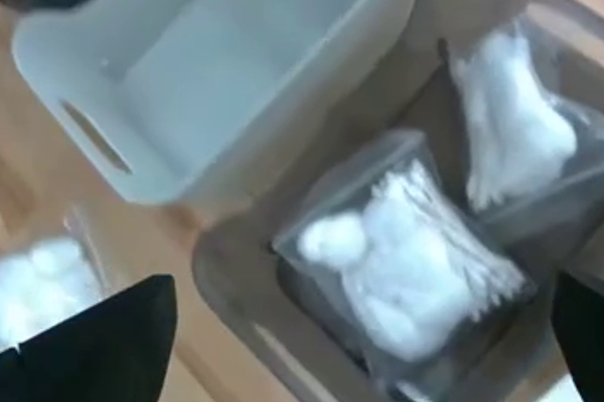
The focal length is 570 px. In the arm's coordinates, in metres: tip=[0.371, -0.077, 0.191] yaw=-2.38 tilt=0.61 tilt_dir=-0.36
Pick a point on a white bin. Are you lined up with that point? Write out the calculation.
White bin: pixel (244, 19)
Where the gripper would land, going straight down: (452, 312)
Gap right in the picture: about -0.122 m
Gap up in the picture: about 0.181 m
Picture right, in the arm's axes = (cos(yaw), sin(yaw)) = (cos(-2.38), sin(-2.38)) = (-0.724, -0.690)
Picture up, in the arm's axes = (-sin(yaw), cos(yaw)) = (0.690, -0.724)
Move = gap right * picture right + gap up * picture up = -0.122 * (-0.724, -0.690) + 0.181 * (0.690, -0.724) = (0.213, -0.047) m
Goal = tip + move = (0.371, -0.077) + (0.213, -0.047) = (0.584, -0.124) m
Distance to move = sqrt(0.213^2 + (-0.047)^2) = 0.218 m
Lined up (within 0.02 m)? 0.218 >= 0.02, so no
